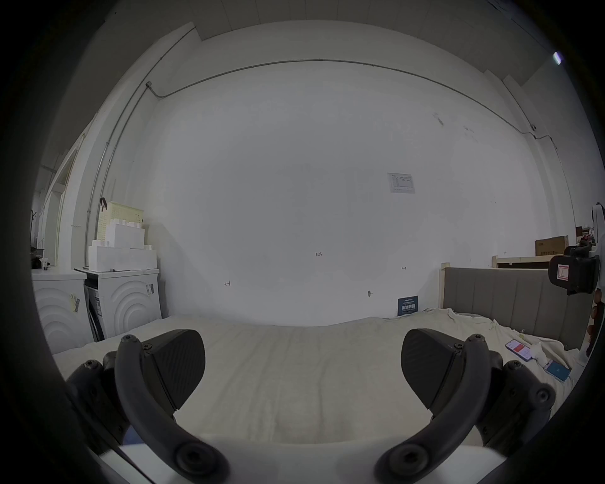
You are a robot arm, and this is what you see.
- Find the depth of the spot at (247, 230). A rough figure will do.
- Looks like 120 centimeters.
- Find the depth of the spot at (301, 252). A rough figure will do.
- Looks like 117 centimeters.
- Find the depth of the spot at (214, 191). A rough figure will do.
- Looks like 124 centimeters.
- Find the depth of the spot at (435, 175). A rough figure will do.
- Looks like 118 centimeters.
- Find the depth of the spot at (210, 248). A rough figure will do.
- Looks like 120 centimeters.
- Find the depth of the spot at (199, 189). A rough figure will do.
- Looks like 125 centimeters.
